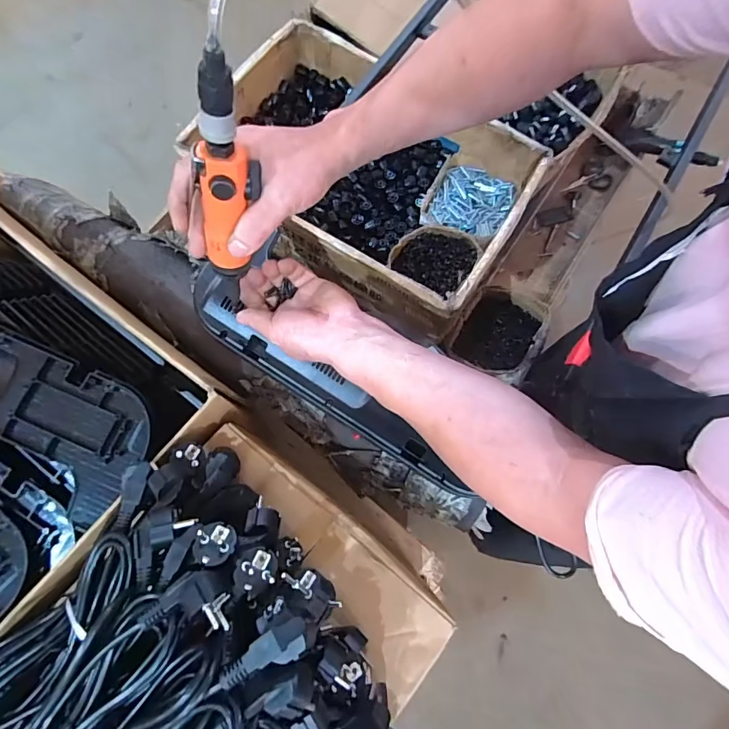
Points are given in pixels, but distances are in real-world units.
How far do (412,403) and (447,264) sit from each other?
430mm

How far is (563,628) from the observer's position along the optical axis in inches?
52.73

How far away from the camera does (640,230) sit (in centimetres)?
67.1

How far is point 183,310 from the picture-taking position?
25.12 inches

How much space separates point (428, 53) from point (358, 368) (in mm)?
281

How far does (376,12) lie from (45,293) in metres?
0.785

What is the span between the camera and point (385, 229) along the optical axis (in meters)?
0.831

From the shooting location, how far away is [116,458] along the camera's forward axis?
55.9cm

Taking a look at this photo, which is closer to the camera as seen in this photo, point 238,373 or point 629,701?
point 238,373

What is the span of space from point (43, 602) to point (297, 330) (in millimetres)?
379

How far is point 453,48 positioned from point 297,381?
374 mm

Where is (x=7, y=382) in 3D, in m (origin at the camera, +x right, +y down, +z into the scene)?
(-0.451, 0.022, 0.573)

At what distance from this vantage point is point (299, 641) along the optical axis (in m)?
0.339

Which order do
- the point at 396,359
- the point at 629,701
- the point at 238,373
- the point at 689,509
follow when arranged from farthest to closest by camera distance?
the point at 629,701 > the point at 238,373 > the point at 396,359 > the point at 689,509

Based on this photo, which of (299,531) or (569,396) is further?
(569,396)

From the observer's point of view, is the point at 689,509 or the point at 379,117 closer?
the point at 689,509

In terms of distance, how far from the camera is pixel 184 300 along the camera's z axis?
632mm

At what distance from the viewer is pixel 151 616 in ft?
1.182

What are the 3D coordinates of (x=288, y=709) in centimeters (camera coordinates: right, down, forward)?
(-5.6, 25.6, 33.7)

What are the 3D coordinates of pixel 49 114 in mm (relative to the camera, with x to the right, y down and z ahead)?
(-1170, -931, 1687)

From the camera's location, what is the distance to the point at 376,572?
0.494 m

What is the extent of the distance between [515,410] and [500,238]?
0.373 m

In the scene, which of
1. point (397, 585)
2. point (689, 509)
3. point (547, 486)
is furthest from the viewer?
point (397, 585)
